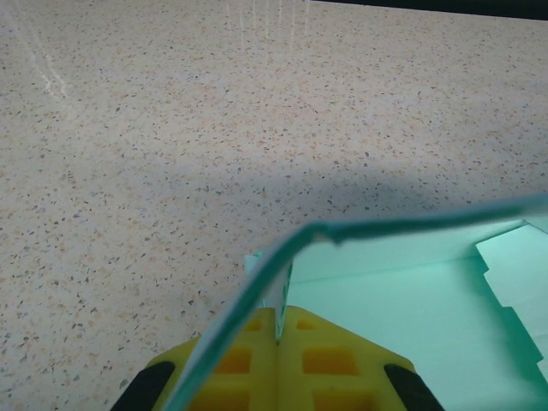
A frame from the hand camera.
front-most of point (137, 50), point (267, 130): point (267, 130)
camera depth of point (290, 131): 273 mm
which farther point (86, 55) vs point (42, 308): point (86, 55)
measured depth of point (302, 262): 190 mm
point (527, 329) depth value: 166 mm
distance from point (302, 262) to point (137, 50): 290 mm
